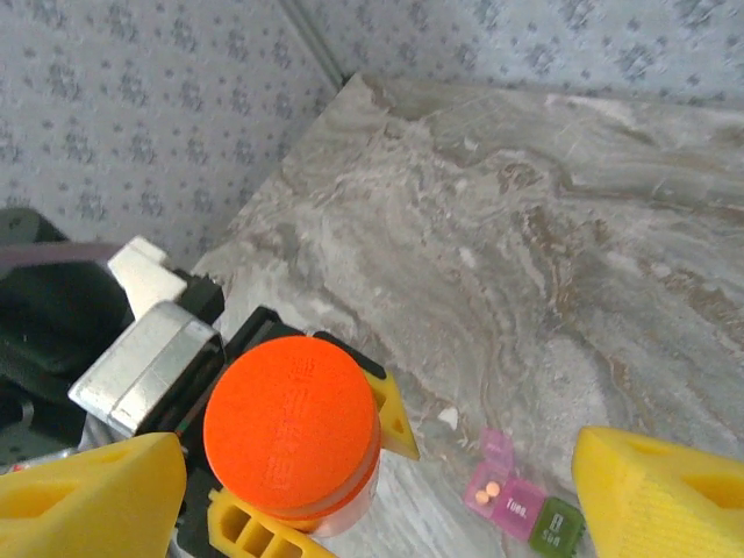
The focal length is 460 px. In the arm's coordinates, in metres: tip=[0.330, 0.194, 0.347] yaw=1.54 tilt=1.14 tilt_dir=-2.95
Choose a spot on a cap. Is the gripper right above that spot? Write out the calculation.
Cap: at (292, 424)
Spot straight below the gripper: below the image
Error right in the image ≈ -0.036 m
Error up in the image ≈ 0.017 m
Image right, in the arm's axes = (cos(yaw), sin(yaw)) = (cos(1.54), sin(1.54)) = (0.031, 1.000)
Image up, in the arm's axes = (-sin(yaw), cos(yaw)) = (-1.000, 0.031)
Move = error right × image right + error up × image up = -0.036 × (0.031, 1.000) + 0.017 × (-1.000, 0.031) = (-0.018, -0.035) m
Target = tip + move = (0.330, 0.194) + (-0.018, -0.035) = (0.312, 0.159) m
Distance to move = √((-0.018)² + (-0.035)²) = 0.039 m
Lined up (within 0.02 m)? 0.039 ≥ 0.02, so no
